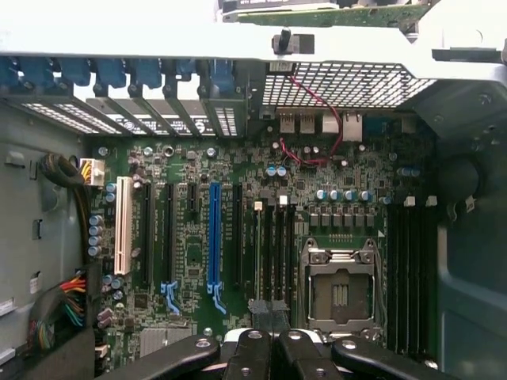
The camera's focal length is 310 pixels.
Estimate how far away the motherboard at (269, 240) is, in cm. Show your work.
True size ≈ 27.5 cm
Opposite edges: (89, 254), (388, 232)
Size in pixels = sqrt((388 - 89)^2 + (254 - 232)^2) = 300 px
Depth = focal length * true size / size in pixels = 310 * 27.5 / 300 = 28.4 cm
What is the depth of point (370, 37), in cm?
14.3
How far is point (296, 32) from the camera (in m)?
0.144
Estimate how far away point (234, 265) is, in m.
0.284
